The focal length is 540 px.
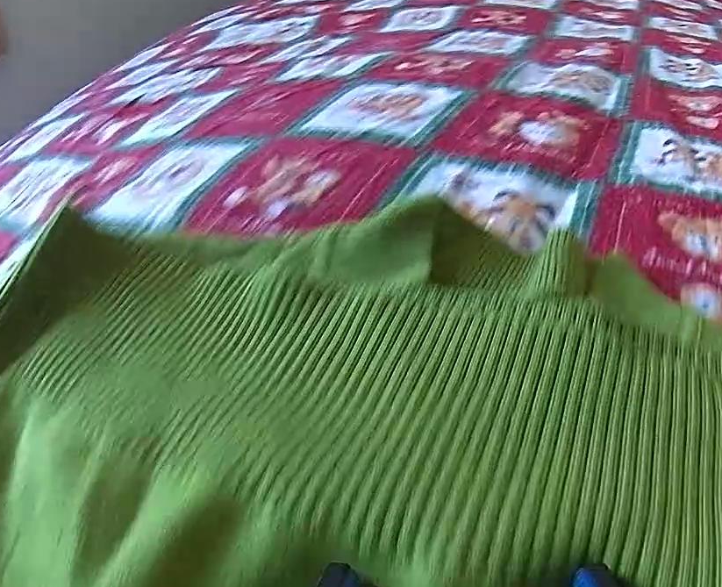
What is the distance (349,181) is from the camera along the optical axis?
0.258 m

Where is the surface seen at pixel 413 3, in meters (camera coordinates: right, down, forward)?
(0.046, -0.372, 0.613)

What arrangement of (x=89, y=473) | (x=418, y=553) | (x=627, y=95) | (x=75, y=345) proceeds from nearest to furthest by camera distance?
(x=418, y=553) < (x=89, y=473) < (x=75, y=345) < (x=627, y=95)

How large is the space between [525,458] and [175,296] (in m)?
0.145

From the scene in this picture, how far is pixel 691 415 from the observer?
0.126m

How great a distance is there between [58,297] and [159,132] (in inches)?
8.55

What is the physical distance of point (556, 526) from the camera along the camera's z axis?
0.110 m

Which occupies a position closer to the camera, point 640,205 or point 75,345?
point 75,345

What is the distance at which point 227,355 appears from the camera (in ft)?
0.569

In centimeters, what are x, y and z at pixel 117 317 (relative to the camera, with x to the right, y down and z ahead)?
(-9.7, 0.4, 20.1)

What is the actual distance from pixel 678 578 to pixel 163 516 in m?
0.131

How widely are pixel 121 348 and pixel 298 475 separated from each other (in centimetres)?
9.6

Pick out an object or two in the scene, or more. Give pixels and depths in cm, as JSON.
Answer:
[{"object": "sweater", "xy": [457, 447], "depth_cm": 13.0}, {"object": "bedspread", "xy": [720, 96], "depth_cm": 32.1}]

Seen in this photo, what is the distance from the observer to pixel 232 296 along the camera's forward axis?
7.73 inches

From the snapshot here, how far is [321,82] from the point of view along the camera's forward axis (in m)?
0.383

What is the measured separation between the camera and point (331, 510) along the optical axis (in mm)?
123

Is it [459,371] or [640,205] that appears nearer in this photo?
[459,371]

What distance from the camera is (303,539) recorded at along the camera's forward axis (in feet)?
0.390
